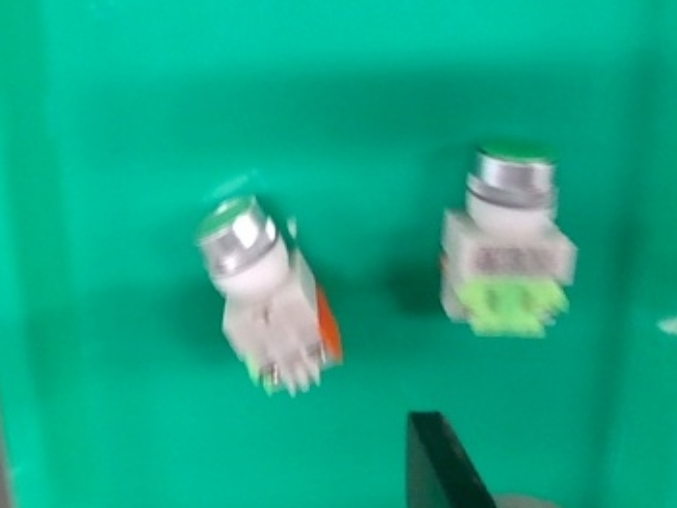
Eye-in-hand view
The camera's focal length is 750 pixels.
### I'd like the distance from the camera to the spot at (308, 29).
251 mm.

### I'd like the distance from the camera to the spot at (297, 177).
272 mm.

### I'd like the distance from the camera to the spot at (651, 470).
308 mm.

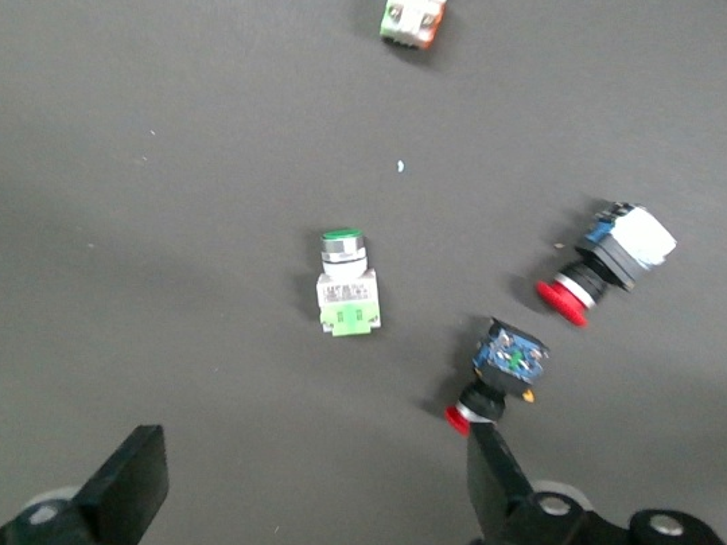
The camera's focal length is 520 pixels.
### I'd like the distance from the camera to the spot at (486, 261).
344 mm.

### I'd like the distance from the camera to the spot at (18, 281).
345 mm.

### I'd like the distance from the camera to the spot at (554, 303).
329 mm.

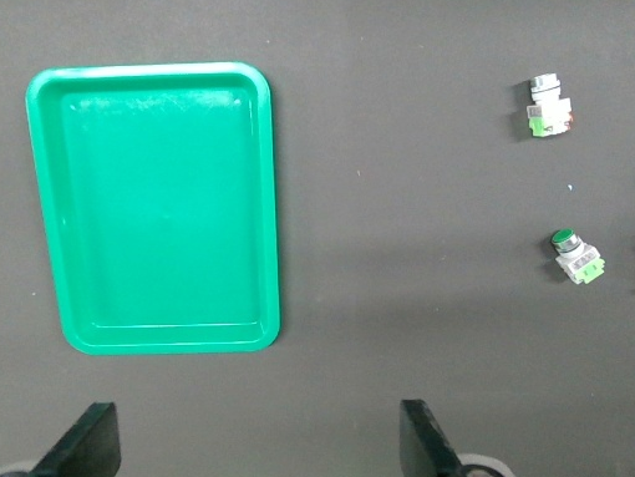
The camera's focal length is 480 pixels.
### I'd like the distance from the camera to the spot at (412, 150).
562 mm.

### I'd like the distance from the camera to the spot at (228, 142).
550 mm.

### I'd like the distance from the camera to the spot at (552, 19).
537 mm.

